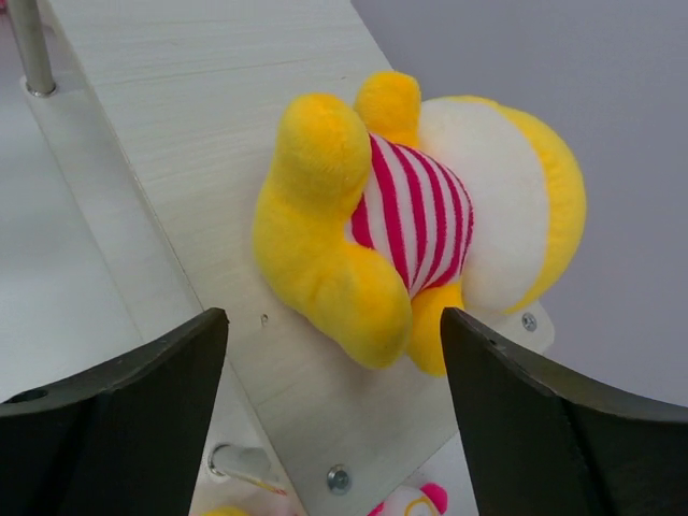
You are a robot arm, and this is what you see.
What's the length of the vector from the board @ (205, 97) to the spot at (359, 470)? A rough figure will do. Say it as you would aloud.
Twenty centimetres.
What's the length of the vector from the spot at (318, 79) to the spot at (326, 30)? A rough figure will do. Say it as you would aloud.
Five centimetres.
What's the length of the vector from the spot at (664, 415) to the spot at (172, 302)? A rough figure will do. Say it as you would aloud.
Forty-six centimetres.
